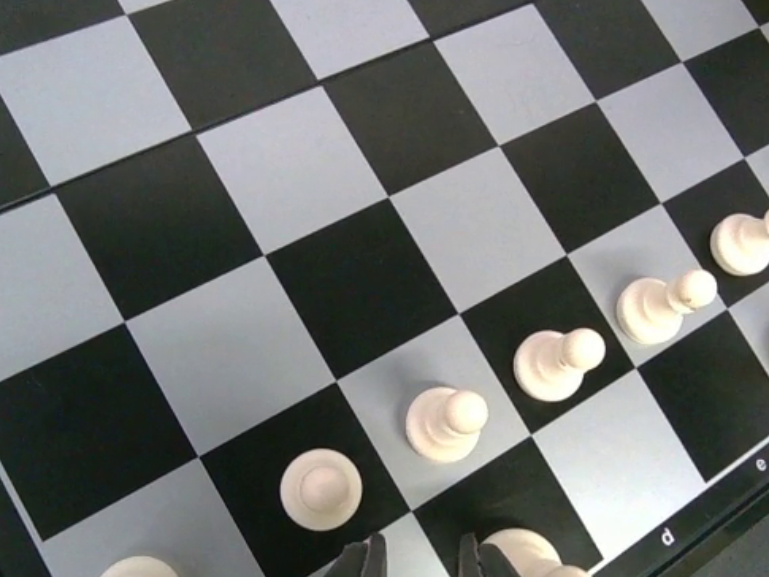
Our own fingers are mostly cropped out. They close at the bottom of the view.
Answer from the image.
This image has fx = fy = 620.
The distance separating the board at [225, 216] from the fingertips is 9 cm.
